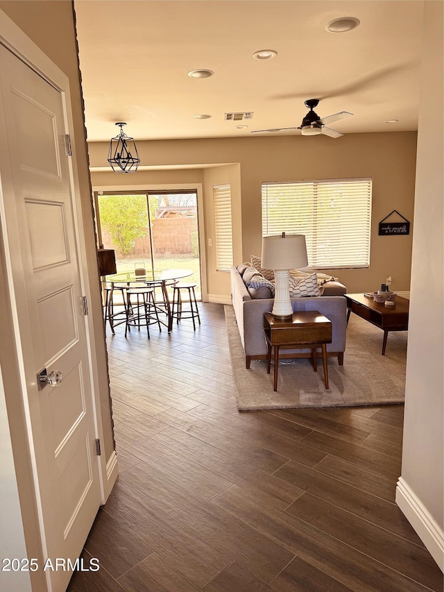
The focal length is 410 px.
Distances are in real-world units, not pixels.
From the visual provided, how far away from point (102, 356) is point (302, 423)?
1628 millimetres

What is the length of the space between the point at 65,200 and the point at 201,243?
5.87m

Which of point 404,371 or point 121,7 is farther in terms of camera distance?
point 404,371

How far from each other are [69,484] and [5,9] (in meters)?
1.89

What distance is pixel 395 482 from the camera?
2400 mm

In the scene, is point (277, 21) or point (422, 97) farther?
point (277, 21)

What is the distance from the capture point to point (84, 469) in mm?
2043

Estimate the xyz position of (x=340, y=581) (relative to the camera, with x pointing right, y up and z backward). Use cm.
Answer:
(51, -124, -177)

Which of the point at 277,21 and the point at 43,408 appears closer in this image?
the point at 43,408

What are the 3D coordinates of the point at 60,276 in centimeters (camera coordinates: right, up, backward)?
(-72, 9, -181)

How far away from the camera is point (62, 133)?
1906 millimetres

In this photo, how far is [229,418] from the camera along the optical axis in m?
3.26

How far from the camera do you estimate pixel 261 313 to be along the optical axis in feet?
13.5

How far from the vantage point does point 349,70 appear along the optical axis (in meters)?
3.84

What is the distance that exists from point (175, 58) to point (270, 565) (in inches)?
141

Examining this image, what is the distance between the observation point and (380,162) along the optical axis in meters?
7.11

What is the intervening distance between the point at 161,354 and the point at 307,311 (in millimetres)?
1905

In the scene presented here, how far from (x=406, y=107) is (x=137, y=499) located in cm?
550

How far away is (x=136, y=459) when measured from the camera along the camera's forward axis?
276 cm

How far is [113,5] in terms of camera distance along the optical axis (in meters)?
2.52

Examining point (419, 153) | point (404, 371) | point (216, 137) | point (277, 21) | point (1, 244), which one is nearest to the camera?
point (1, 244)

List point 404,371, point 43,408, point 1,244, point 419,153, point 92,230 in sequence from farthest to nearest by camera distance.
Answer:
point 404,371
point 92,230
point 419,153
point 43,408
point 1,244

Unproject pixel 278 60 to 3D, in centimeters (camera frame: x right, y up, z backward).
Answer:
(48, 201, -350)
